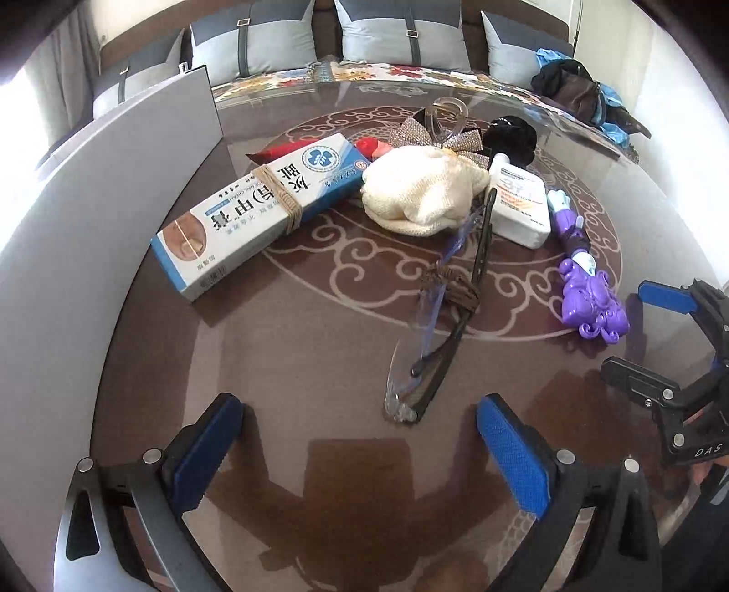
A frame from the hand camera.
Give me the direct distance from the glittery bow clip at pixel x=438, y=132 to the blue-and-white carton at pixel x=255, y=205. I need it in centimeters. Reply in plain English.
distance from the glittery bow clip at pixel x=438, y=132 to the blue-and-white carton at pixel x=255, y=205 is roughly 16.0 cm
Estimate how far from the lens the glittery bow clip at pixel x=438, y=132 is. I need it in centimeters. Reply in plain English.
Judging by eye, the glittery bow clip at pixel x=438, y=132 is 18.9 cm from the camera.
If I'm looking through this camera, how far away is the blue-and-white carton at pixel x=255, y=205? I need it in centimeters. Reply in plain English.
The range from the camera to the blue-and-white carton at pixel x=255, y=205 is 13.8 cm.
Can you estimate how far the red packet at pixel x=283, y=149 is from the cream knitted pouch at pixel x=419, y=191? I need it in centimeters. Reply in plain English.
From the cream knitted pouch at pixel x=419, y=191 to the red packet at pixel x=283, y=149 it is 11.0 cm.
Give the depth of the purple toy wand at pixel x=588, y=296 relative to the camera. I need it in centimeters. Reply in plain English.
The purple toy wand at pixel x=588, y=296 has a depth from the camera of 11.7 cm.
